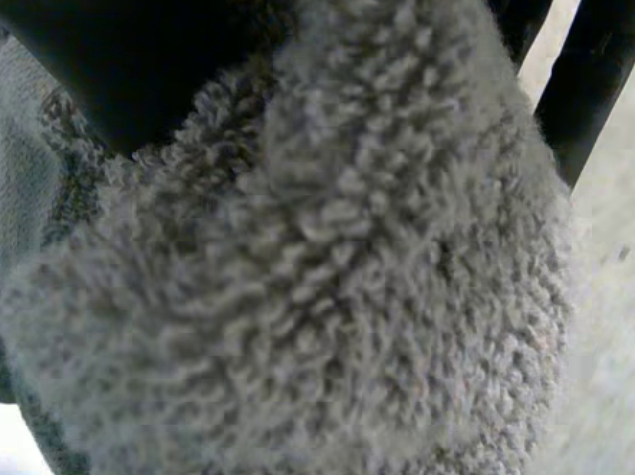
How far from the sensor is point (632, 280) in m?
0.451

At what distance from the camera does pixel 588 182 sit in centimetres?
45.8

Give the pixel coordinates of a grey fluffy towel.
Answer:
(321, 306)

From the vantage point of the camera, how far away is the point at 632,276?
45.1cm

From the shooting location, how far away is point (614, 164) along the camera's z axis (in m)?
0.459

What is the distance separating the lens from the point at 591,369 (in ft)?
1.464

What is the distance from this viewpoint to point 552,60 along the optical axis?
467 mm

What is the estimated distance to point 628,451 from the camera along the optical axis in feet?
1.445
